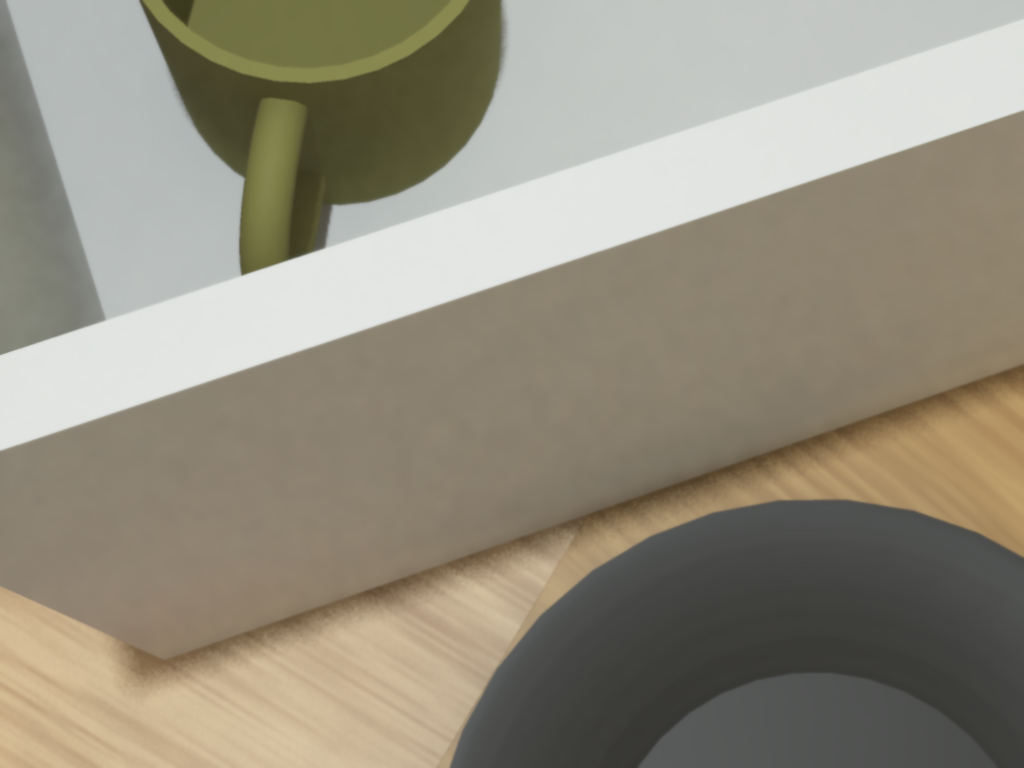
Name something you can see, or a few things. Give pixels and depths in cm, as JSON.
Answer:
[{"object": "mug", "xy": [335, 110], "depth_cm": 38.2}]

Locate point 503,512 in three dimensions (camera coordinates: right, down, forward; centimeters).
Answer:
(-0.2, 2.6, 38.2)

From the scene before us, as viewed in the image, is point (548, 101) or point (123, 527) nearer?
point (123, 527)

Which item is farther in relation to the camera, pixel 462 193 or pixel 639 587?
pixel 462 193

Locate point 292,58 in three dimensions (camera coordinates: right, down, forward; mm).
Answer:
(-51, -76, 445)

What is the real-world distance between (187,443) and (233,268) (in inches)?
8.17

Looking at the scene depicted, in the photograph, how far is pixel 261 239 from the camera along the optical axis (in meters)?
0.374

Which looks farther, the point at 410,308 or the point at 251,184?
the point at 251,184

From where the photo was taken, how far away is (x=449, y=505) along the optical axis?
350mm

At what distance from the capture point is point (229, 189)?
442mm

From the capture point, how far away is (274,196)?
1.221 feet

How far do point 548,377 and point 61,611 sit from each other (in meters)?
0.101

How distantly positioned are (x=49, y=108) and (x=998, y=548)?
23.8 cm

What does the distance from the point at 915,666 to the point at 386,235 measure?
241mm

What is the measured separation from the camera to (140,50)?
44.9 cm

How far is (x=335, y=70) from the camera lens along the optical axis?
0.367 meters

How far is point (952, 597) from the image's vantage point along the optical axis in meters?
0.415

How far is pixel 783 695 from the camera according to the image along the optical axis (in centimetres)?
41.8
